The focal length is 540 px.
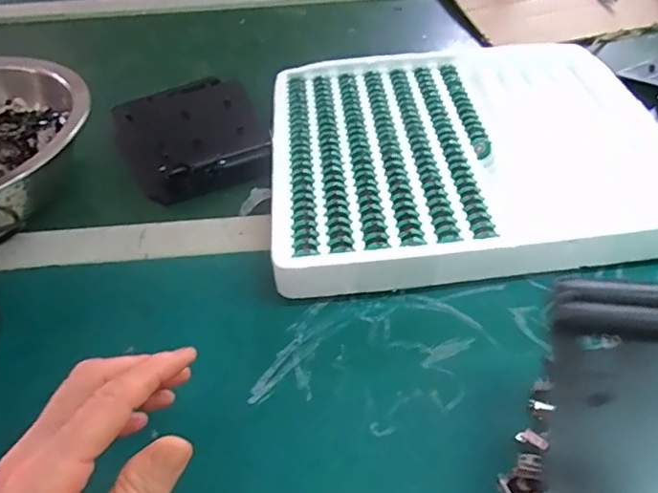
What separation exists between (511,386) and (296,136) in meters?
0.274

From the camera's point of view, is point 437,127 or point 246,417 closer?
point 246,417

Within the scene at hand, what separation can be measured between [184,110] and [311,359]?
0.313 meters

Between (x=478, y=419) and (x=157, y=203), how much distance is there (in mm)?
319

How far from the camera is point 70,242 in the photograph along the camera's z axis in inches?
17.62

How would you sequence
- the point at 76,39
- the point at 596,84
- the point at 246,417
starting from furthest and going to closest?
the point at 76,39 → the point at 596,84 → the point at 246,417

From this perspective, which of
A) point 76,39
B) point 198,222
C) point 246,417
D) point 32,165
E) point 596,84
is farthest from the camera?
point 76,39

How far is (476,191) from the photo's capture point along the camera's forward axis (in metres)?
0.401

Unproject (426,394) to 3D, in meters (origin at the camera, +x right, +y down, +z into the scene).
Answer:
(0.059, 0.090, 0.325)

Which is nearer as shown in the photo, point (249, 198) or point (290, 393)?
point (290, 393)

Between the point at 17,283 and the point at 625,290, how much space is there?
41.3 cm

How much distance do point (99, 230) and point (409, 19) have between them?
46.0 centimetres

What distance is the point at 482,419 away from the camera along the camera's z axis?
30.9cm

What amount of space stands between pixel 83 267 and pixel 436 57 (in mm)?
388

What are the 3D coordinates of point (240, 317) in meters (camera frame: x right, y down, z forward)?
(-0.060, 0.049, 0.375)

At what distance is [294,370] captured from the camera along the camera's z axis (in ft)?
1.135

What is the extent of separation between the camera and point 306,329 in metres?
0.366

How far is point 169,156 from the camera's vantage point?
500 mm

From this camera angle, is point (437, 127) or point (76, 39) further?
point (76, 39)

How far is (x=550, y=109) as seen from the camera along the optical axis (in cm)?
49.6

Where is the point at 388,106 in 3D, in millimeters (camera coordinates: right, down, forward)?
(56, -131, 499)

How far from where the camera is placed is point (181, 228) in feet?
1.456

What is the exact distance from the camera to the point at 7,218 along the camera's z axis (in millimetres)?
416
